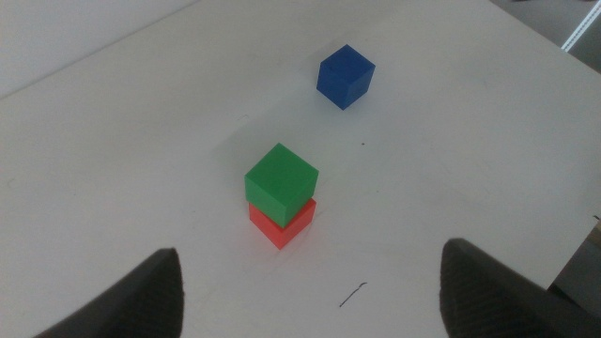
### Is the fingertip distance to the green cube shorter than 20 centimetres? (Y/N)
N

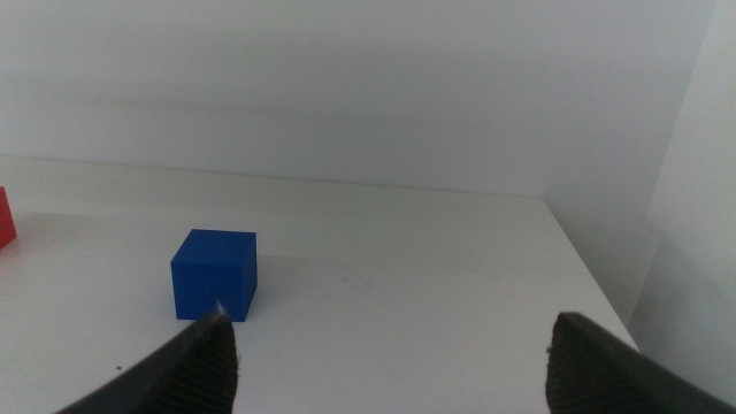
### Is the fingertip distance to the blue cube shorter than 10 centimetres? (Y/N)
N

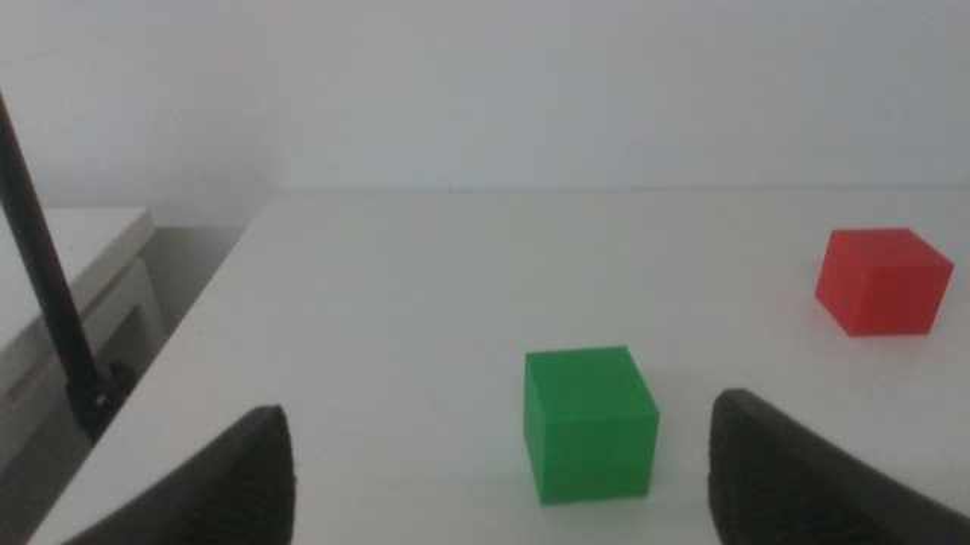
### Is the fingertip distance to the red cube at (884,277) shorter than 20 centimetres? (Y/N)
N

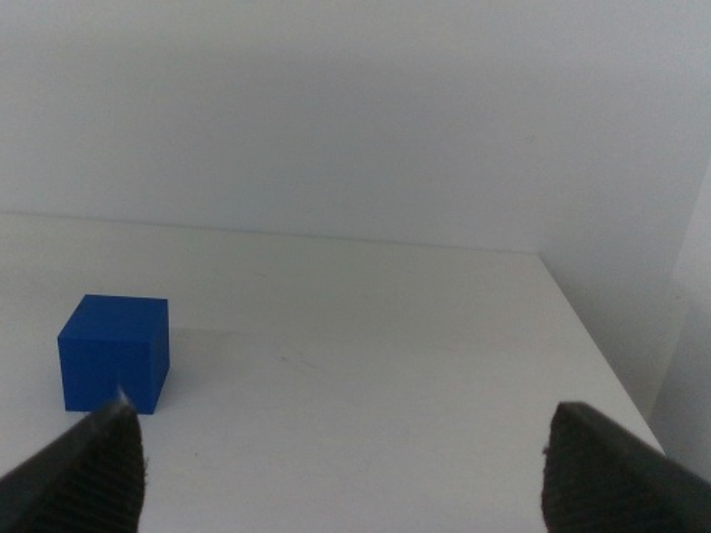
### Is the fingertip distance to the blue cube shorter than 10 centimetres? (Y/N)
N

